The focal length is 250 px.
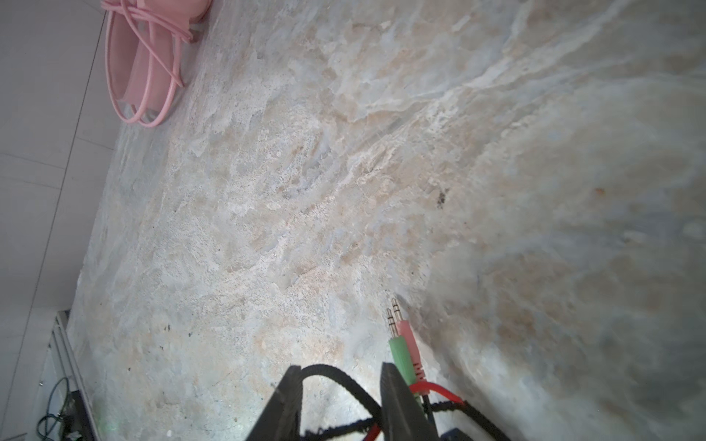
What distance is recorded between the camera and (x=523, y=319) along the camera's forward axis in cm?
11.9

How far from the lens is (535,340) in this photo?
116 millimetres

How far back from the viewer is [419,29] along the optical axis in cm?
16.4

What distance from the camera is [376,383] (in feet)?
0.504

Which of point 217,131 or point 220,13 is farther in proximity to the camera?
point 220,13

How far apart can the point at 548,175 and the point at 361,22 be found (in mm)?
167

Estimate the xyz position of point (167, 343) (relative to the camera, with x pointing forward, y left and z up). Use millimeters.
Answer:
(288, 201, -114)

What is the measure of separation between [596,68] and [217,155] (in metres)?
0.302

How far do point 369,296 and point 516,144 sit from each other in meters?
0.114

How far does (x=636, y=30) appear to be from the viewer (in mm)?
110

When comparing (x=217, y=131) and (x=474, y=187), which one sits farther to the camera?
(x=217, y=131)

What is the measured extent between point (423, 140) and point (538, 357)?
0.402 ft

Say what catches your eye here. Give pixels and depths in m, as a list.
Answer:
- pink headphones (133, 76): 0.299 m

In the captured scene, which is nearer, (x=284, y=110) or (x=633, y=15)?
(x=633, y=15)

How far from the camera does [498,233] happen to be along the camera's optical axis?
128 mm

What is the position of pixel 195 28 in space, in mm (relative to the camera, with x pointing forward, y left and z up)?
(337, 197, 267)

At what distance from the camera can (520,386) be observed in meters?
0.117

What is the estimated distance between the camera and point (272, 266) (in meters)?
0.212
